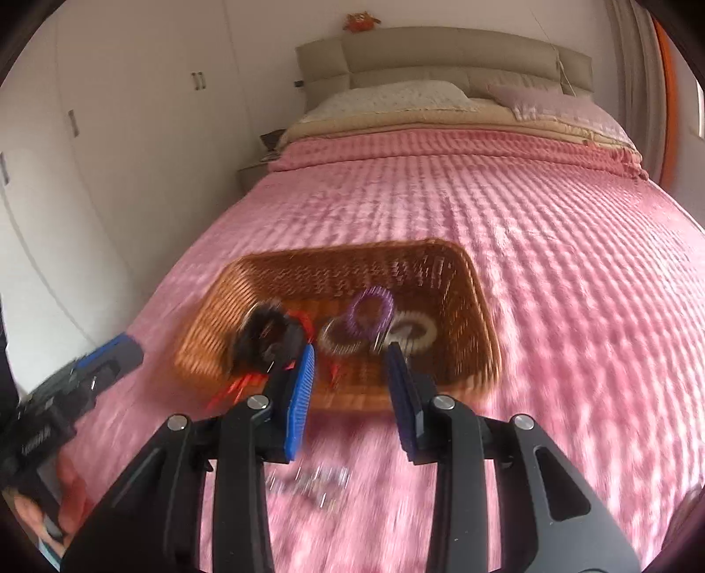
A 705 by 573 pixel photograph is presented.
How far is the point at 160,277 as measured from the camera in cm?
105.5

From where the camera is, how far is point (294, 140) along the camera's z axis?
0.992 meters

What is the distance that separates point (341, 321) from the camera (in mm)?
273

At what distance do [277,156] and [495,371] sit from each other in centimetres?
110.0

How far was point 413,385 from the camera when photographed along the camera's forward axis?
9.2cm

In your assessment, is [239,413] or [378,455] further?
[378,455]

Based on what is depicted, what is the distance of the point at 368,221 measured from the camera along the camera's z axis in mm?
473

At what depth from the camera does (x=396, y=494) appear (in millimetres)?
161

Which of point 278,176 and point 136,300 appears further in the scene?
point 136,300

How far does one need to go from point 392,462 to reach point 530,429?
6.09 inches

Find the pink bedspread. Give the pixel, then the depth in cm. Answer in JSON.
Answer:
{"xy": [551, 273], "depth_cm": 29.8}

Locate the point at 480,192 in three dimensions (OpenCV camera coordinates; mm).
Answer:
(273, -200, 509)

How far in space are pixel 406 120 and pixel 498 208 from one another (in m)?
0.666

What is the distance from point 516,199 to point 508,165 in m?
0.259

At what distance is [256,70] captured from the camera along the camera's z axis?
4.448 feet

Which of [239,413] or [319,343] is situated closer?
[239,413]

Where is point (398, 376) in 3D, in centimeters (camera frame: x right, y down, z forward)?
(1.8, 3.5, 10.1)

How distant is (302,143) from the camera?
94.7 cm
